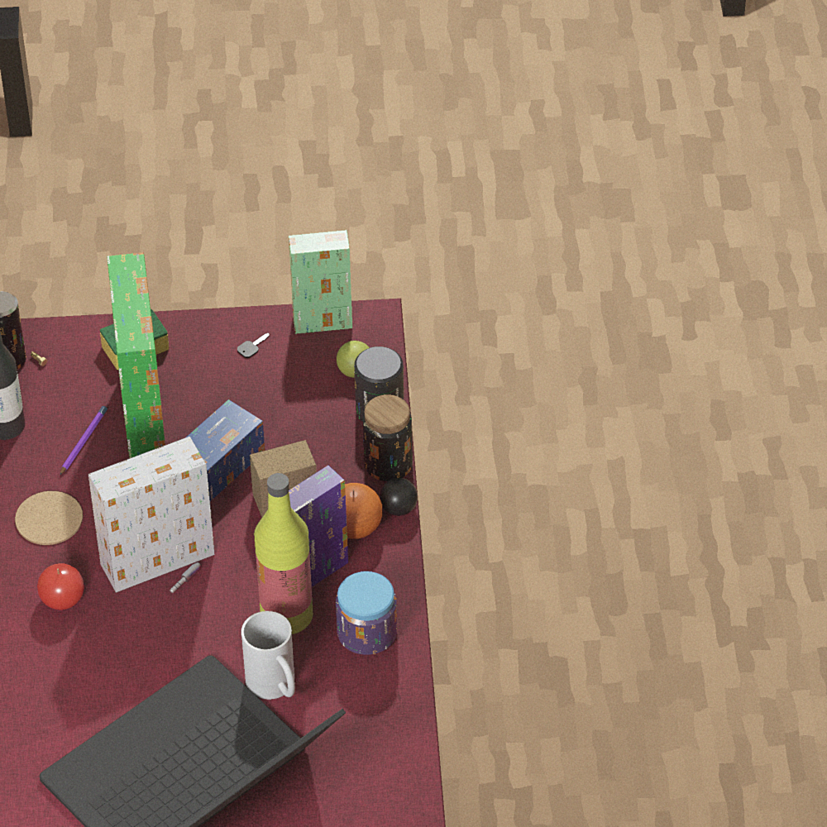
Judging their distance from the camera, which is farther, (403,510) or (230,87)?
(230,87)

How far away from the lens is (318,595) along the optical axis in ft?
15.11

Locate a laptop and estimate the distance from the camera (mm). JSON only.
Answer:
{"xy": [177, 754], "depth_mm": 4408}

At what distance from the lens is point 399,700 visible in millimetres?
4481

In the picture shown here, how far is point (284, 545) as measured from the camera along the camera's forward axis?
14.477 ft

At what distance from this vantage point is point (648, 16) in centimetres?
672.4

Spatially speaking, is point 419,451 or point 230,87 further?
point 230,87

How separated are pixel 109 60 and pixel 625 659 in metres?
1.87

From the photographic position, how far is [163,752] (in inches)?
173.64

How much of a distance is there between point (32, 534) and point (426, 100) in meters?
2.14

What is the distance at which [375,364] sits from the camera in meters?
4.75

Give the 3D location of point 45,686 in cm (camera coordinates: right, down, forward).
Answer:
(-52.5, 39.0, 450.3)

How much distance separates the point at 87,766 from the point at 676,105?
262.2 cm

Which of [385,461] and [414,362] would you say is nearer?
[385,461]

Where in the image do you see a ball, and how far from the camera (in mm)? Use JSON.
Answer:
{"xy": [399, 496], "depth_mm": 4661}

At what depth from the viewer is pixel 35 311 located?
6.18 m

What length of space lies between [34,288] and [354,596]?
192.6 centimetres

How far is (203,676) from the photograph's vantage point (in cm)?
449.7

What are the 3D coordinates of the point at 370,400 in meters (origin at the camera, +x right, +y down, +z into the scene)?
(-0.066, -0.019, 4.768)
